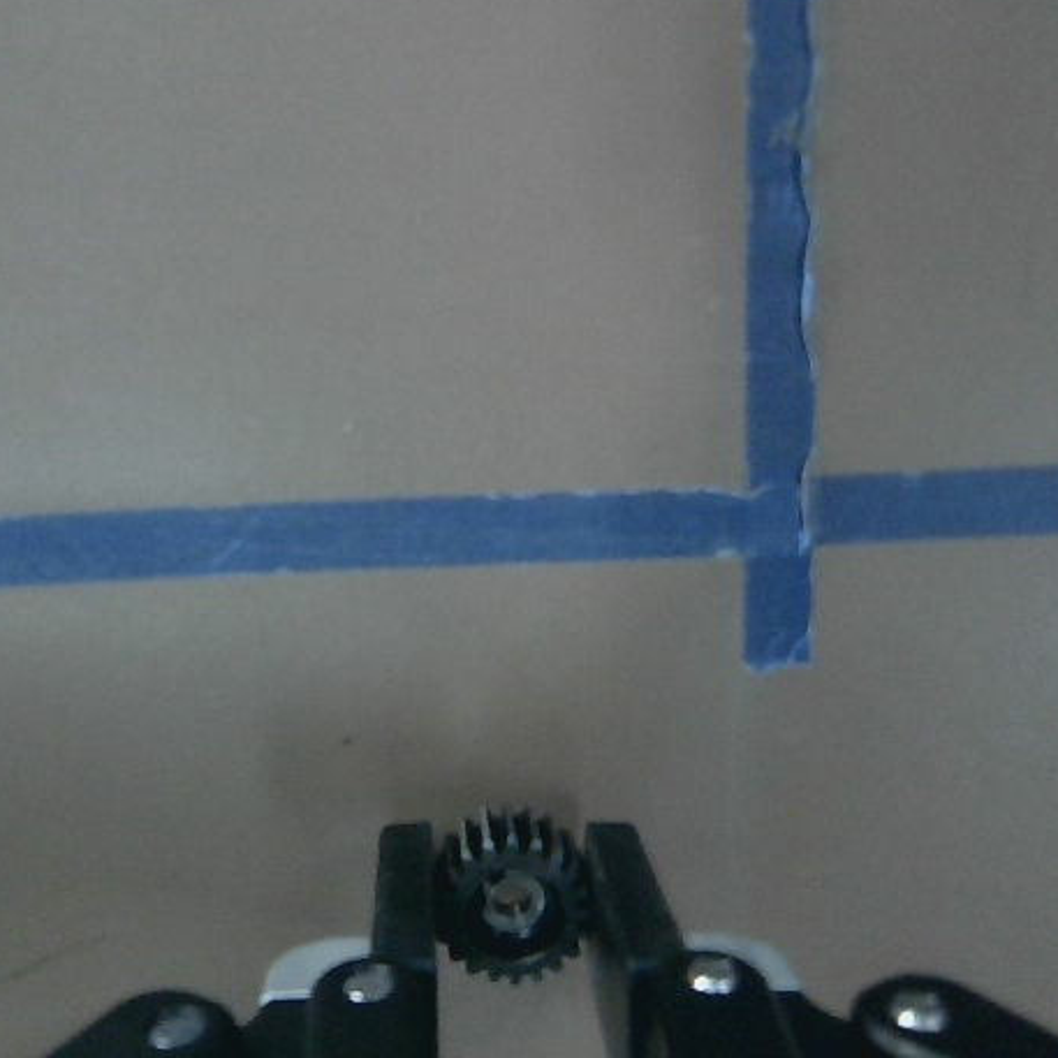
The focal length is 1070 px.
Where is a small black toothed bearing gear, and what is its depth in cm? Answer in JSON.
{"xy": [512, 871], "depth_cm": 14.6}
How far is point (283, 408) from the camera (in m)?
0.166
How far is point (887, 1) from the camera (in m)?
0.161
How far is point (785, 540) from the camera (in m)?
0.171
